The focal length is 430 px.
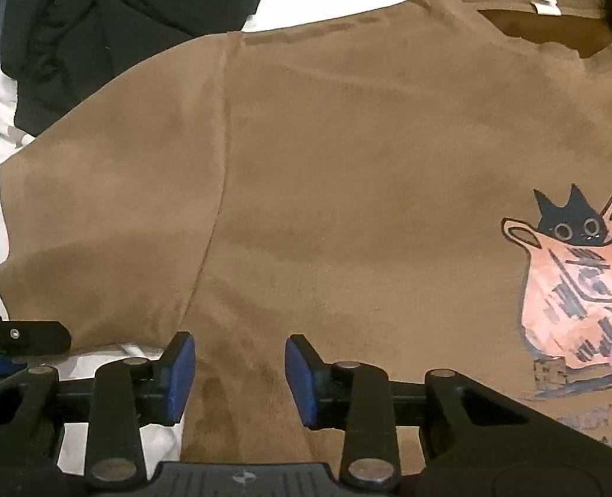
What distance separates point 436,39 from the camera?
0.932ft

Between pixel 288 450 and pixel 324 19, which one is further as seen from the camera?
pixel 324 19

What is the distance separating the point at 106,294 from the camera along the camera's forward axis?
0.700 feet

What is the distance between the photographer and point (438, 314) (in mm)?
197

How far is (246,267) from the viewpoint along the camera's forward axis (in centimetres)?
22.2

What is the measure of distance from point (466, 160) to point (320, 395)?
0.597 feet

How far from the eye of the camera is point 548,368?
0.175m

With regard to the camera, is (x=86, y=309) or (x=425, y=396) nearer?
(x=425, y=396)

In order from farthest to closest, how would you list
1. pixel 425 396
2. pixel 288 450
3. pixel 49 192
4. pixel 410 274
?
pixel 49 192 → pixel 410 274 → pixel 288 450 → pixel 425 396

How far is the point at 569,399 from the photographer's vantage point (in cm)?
16.6

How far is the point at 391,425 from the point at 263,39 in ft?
0.955

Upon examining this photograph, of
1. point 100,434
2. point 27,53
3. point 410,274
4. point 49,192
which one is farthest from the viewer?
point 27,53

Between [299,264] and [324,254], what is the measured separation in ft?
0.044

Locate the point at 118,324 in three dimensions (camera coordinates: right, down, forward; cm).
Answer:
(-9.5, 4.0, 20.8)

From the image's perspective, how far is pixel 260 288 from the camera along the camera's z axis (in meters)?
0.216

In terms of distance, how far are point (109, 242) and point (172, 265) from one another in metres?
0.041

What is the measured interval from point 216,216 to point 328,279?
0.235 ft

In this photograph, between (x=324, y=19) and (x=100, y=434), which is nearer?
(x=100, y=434)

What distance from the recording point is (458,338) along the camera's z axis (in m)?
0.191

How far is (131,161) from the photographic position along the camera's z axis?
0.258 metres

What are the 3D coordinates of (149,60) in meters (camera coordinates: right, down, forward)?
(-0.108, -0.135, 0.278)

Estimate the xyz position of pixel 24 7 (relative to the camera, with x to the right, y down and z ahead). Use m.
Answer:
(-0.248, -0.223, 0.294)

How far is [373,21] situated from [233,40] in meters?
0.108
